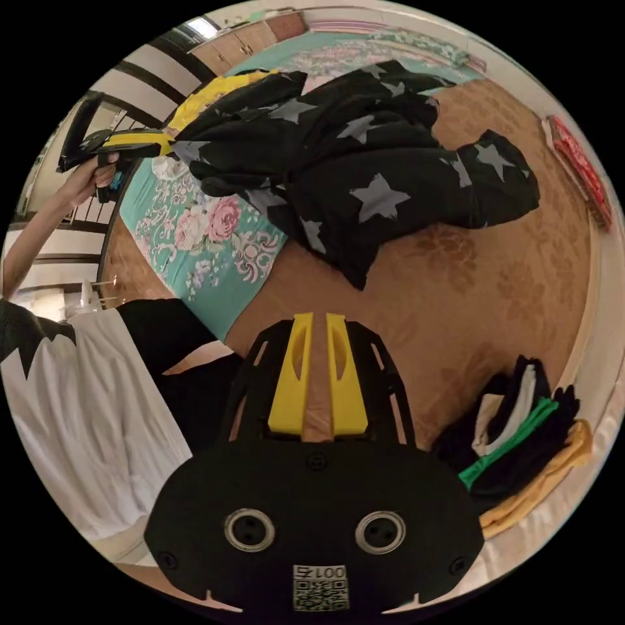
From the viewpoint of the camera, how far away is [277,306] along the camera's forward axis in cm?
36.6

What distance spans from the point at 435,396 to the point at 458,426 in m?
0.13

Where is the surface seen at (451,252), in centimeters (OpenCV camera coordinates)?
(27.6, -13.2, 29.2)

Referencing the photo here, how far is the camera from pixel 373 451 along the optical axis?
46mm

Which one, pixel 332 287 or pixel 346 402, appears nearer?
pixel 346 402

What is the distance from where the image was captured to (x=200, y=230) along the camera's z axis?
1.281 ft

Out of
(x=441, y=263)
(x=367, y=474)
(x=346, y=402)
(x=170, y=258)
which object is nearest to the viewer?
(x=367, y=474)

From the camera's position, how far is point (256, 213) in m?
0.35

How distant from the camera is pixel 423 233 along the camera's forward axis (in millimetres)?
303

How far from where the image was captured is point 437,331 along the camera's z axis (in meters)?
0.32

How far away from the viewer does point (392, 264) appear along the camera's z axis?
12.76 inches

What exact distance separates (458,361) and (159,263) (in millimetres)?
832

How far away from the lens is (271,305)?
1.206 feet

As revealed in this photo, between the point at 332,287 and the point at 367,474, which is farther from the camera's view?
the point at 332,287

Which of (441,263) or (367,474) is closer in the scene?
(367,474)

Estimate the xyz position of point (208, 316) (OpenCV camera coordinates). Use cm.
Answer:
(-25.0, -0.3, 39.1)

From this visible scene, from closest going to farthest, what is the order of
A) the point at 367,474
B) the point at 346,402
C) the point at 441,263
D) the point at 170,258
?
the point at 367,474
the point at 346,402
the point at 441,263
the point at 170,258

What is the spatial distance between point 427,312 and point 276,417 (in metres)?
0.35

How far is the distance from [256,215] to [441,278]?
1.332 ft

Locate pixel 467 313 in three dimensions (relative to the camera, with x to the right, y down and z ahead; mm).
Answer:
(314, -9, 296)

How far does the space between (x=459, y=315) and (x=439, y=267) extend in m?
0.10

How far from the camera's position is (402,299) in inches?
12.85

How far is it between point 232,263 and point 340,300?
24.9 centimetres
